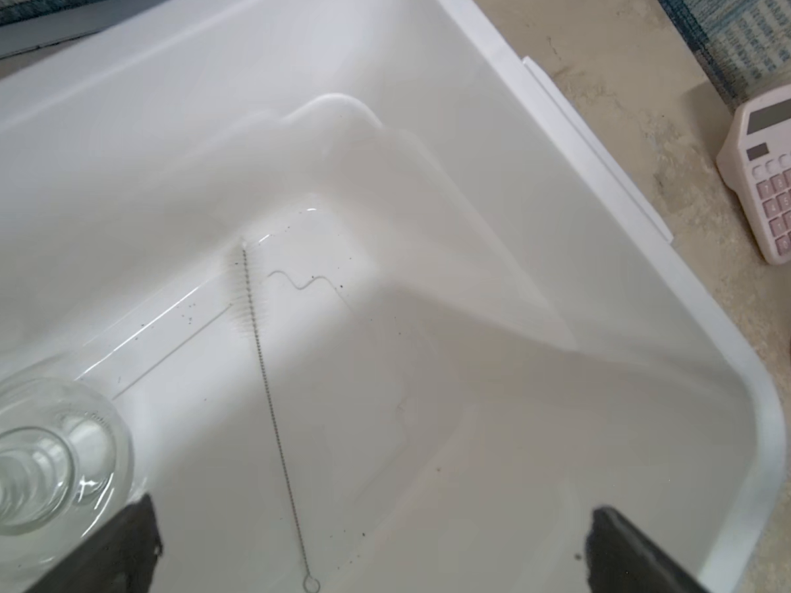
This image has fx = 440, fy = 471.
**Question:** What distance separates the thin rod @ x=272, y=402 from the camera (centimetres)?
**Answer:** ~27.1 cm

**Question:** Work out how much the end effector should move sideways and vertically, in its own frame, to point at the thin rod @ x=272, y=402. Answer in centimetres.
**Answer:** 5.8 cm to the left, 9.7 cm down

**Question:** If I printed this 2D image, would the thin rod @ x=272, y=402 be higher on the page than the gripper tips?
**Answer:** yes

